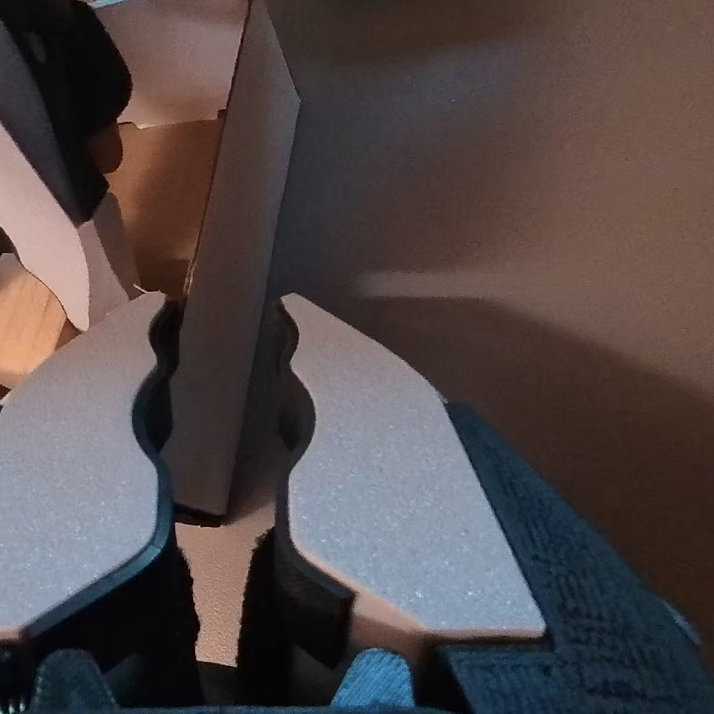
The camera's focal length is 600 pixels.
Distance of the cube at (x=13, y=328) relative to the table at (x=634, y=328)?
Approx. 16.7 cm.
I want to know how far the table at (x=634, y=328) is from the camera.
Approx. 16.8 cm.
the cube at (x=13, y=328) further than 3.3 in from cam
Yes.
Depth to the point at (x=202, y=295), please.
Approx. 14.8 cm.
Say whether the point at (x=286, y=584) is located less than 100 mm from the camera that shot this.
Yes.
